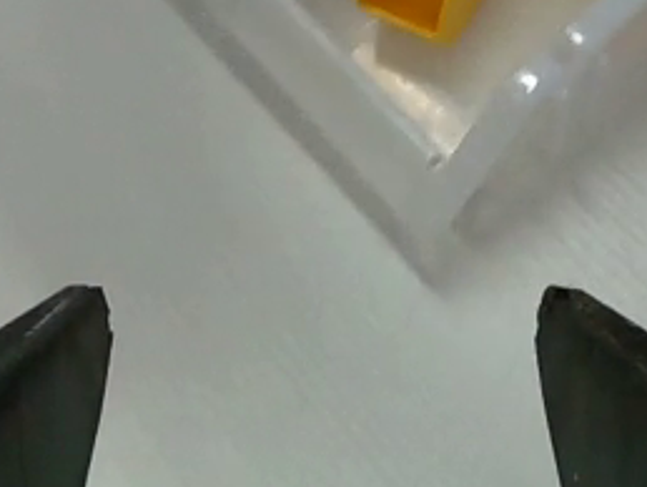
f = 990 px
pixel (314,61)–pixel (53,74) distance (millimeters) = 118
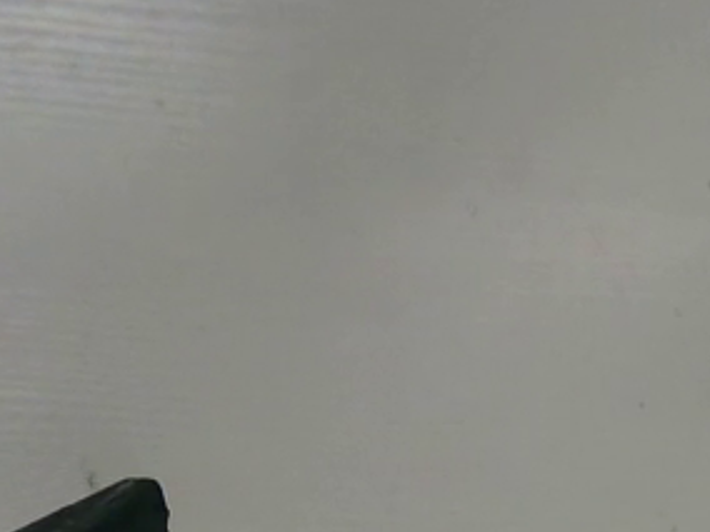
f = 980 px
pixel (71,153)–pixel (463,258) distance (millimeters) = 135
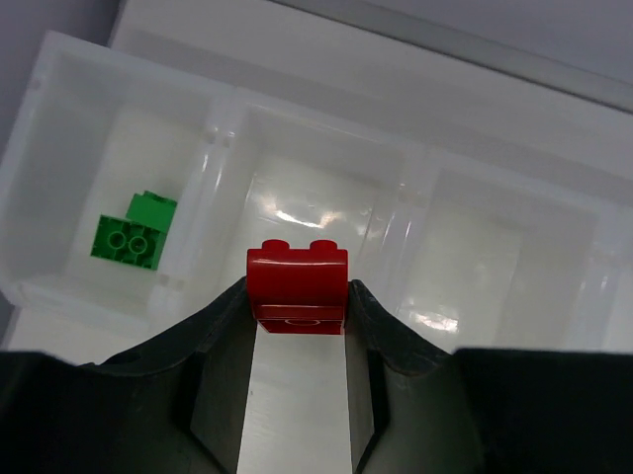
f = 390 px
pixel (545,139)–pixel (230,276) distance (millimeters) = 271
